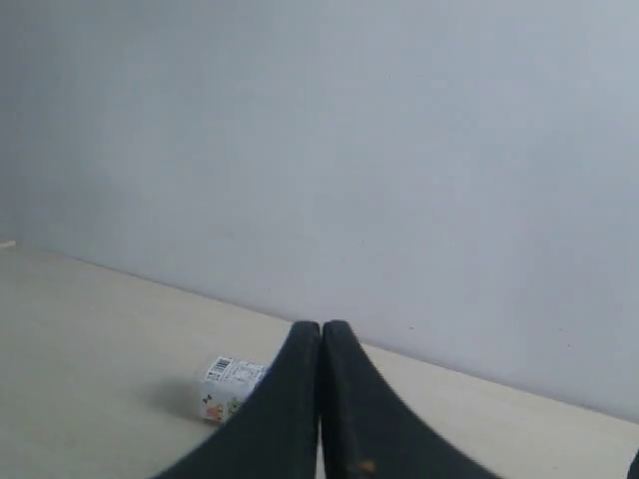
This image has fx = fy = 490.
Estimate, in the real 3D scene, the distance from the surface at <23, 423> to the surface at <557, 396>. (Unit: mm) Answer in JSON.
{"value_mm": 685}
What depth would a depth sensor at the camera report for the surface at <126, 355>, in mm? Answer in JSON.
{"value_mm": 692}
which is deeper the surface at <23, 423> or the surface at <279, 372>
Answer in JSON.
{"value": "surface at <23, 423>"}
